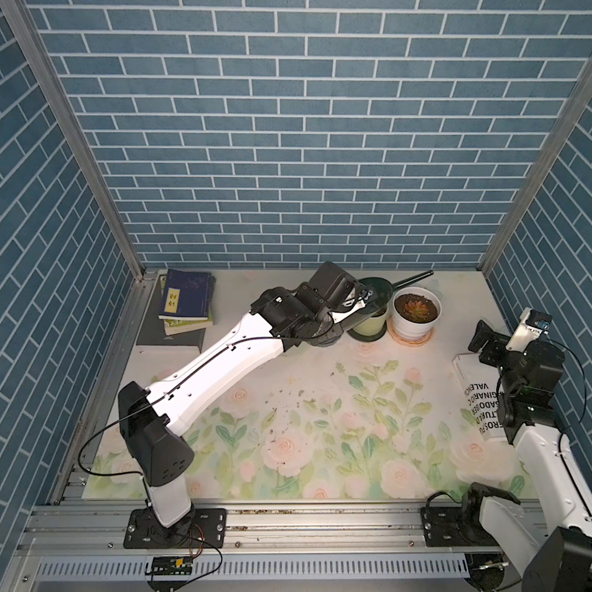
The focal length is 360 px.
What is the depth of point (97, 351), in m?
1.028
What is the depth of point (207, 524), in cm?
75.1
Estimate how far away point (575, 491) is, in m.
0.466
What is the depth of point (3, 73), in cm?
69.5
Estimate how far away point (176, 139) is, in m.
0.922
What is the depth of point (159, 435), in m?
0.417
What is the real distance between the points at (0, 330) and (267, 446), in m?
0.595
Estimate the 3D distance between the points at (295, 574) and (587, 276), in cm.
90.4
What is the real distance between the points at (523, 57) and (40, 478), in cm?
140.1
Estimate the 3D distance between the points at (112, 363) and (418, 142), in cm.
103.3
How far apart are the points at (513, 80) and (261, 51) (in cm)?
57.2
